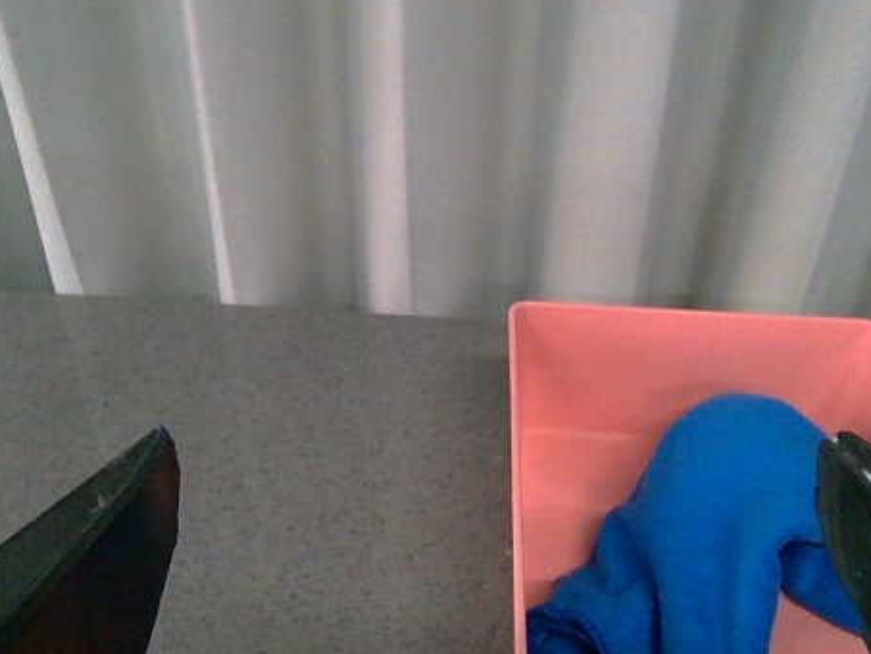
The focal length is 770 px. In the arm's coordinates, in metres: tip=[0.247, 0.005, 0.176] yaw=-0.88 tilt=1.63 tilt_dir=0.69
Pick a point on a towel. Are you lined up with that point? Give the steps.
Towel: pixel (681, 570)
Going straight down, the gripper lands: below the image
Gap right in the image ≈ 0.115 m
Gap up in the image ≈ 0.191 m
Image right, in the arm's axes = (cos(yaw), sin(yaw)) = (cos(-0.88), sin(-0.88)) = (0.637, -0.771)
Image up, in the arm's axes = (-sin(yaw), cos(yaw)) = (0.771, 0.637)
Move = gap right × image right + gap up × image up = 0.115 × (0.637, -0.771) + 0.191 × (0.771, 0.637) = (0.221, 0.033) m
New position = tip + move = (0.247, 0.005) + (0.221, 0.033) = (0.468, 0.038) m
Distance to move = √(0.221² + 0.033²) = 0.223 m
Lined up (within 0.02 m)? 0.223 ≥ 0.02, so no
